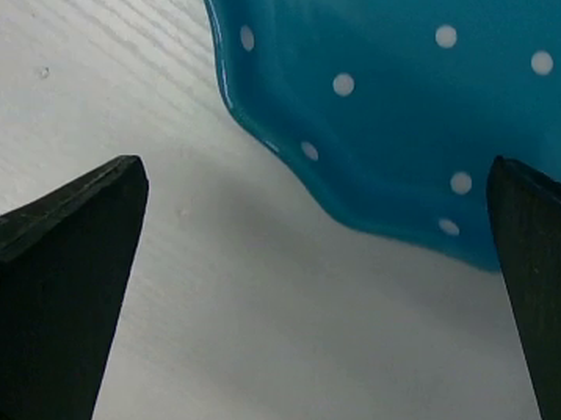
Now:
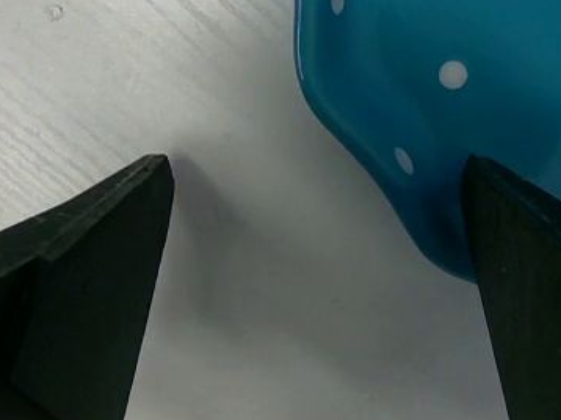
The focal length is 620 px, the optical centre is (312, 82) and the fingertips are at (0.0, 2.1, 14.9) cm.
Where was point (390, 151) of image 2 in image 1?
[299, 145]
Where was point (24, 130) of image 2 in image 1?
[27, 164]
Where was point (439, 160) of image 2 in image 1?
[339, 148]
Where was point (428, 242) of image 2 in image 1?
[337, 210]
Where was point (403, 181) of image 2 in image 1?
[310, 165]
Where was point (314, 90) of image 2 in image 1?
[236, 108]
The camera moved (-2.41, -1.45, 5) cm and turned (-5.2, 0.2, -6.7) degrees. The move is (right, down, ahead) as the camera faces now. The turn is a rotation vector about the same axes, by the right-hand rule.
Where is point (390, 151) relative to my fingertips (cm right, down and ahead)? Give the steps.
In image 1: (299, 145)
Lens distortion: small
With the camera's turn undone = (299, 145) rotated by (5.2, -0.2, 6.7) degrees = (293, 87)
Disparity in x = 293 - 390 = -97 px
Pixels from centre = 293 - 312 = -19 px
Depth = (focal length · move right - pixels from centre · move ahead) / disparity = (620 · (-2.41) - (-19) · 5) / (-97) = (-1494.2 - (-95)) / (-97) = -1399.2 / (-97) = 14.4 cm
Right of the camera = (x - centre x) · depth / focal length = (390 - 312) · 14.4 / 620 = 1.8 cm
Down from the camera = (y - centre y) · depth / focal length = (151 - 82) · 14.4 / 620 = 1.6 cm
Offset = (right, down, depth) - fingertips = (1.8, 1.6, 14.4) - (0.0, 2.1, 14.9) = (1.8, -0.5, -0.5) cm
Between the fingers? yes
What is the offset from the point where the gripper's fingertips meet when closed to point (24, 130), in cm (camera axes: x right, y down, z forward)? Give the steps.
In image 1: (27, 164)
Lens distortion: small
With the camera's turn undone = (27, 164) rotated by (5.2, -0.2, 6.7) degrees = (22, 74)
Disparity in y = 74 - 130 = -56 px
Pixels from centre = 74 - 82 = -8 px
Depth = (focal length · move down - pixels from centre · move ahead) / disparity = (620 · (-1.45) - (-8) · 5) / (-56) = (-899 - (-40)) / (-56) = -859 / (-56) = 15.3 cm
Right of the camera = (x - centre x) · depth / focal length = (24 - 312) · 15.3 / 620 = -7.1 cm
Down from the camera = (y - centre y) · depth / focal length = (130 - 82) · 15.3 / 620 = 1.2 cm
Offset = (right, down, depth) - fingertips = (-7.1, 1.2, 15.3) - (0.0, 2.1, 14.9) = (-7.1, -0.9, 0.4) cm
Between the fingers? no
